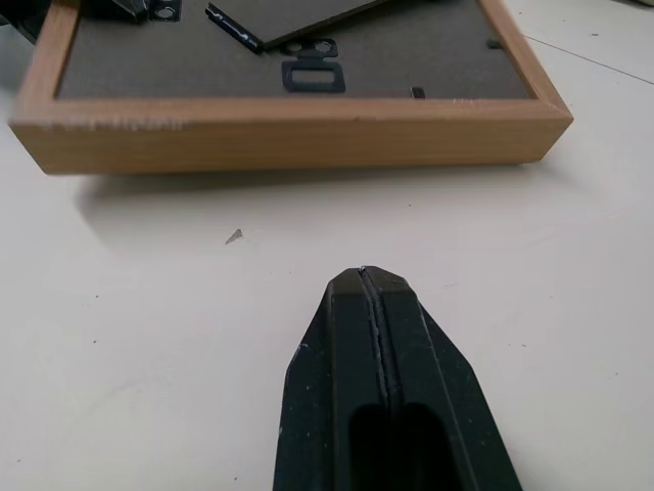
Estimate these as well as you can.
<question>How far from the camera would you say point column 448, row 443 is? A rough figure will do.</question>
<answer>5 cm.</answer>
<question>Could you tell me how far apart point column 176, row 96 and point column 448, row 443 really are? A rough figure will do.</question>
<answer>11 cm.</answer>
<question>In this picture, how far from the camera is point column 385, row 29? A rough figure will do.</question>
<answer>15 cm.</answer>
<question>Report the point-to-point distance between point column 388, row 50 and point column 461, row 186. A rough figure will do.</question>
<answer>6 cm.</answer>
